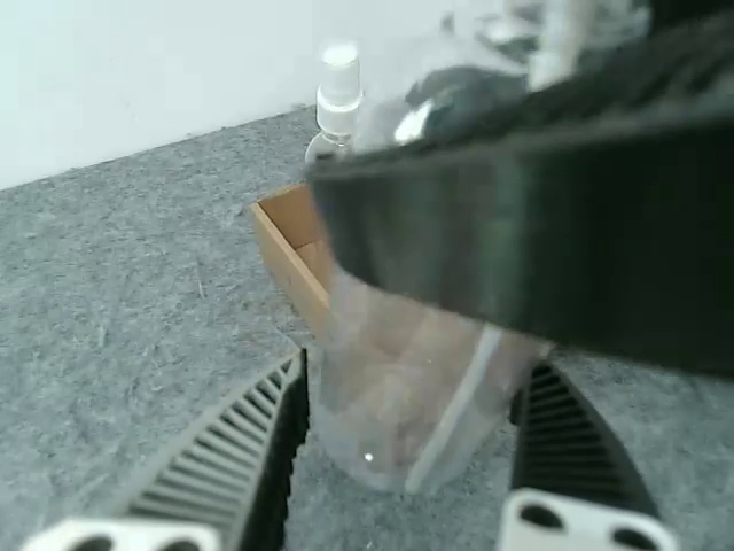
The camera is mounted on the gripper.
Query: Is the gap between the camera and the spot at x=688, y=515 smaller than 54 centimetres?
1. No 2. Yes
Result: 2. Yes
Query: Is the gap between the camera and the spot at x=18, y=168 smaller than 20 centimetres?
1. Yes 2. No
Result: 2. No
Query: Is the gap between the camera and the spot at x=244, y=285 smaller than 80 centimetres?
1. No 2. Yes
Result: 2. Yes
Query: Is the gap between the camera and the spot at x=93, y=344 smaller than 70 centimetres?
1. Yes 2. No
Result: 1. Yes
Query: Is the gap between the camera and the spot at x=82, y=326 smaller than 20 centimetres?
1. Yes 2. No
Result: 2. No
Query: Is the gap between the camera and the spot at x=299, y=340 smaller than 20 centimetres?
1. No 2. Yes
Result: 1. No
